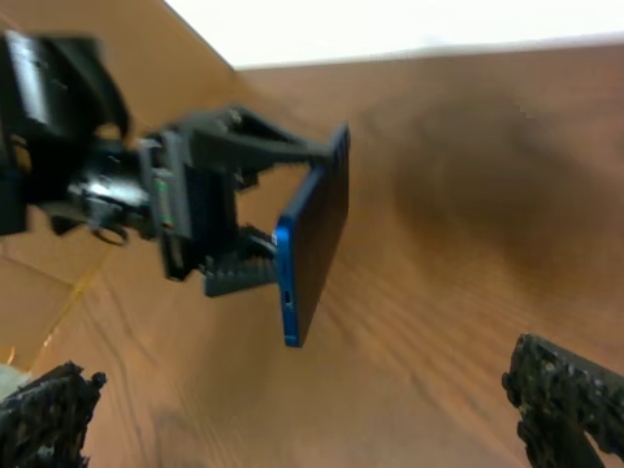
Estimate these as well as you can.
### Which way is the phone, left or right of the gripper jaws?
right

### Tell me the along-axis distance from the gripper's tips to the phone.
around 12.3 cm

